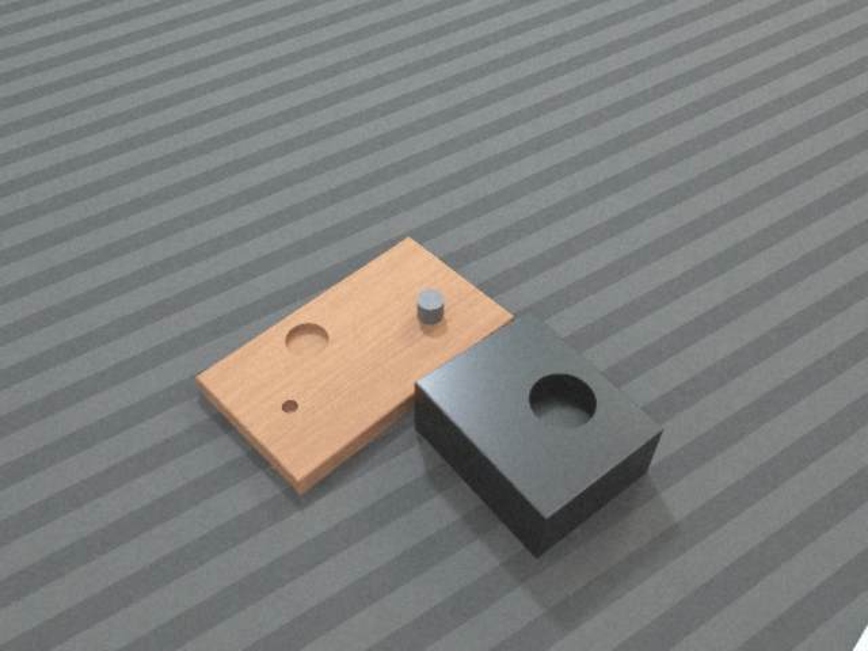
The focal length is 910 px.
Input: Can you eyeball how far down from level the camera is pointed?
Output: 50°
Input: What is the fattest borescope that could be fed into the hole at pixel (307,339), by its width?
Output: 0.016 m
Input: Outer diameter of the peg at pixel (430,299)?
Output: 0.010 m
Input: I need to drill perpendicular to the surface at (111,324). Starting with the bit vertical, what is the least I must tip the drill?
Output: 0°
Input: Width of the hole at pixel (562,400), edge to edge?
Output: 0.022 m
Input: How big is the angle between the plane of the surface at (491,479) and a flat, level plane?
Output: 90°
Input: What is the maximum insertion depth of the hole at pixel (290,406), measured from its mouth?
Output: 0.003 m
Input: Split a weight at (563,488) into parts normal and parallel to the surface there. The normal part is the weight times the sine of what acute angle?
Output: 90°
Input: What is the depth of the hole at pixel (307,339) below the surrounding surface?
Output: 0.004 m
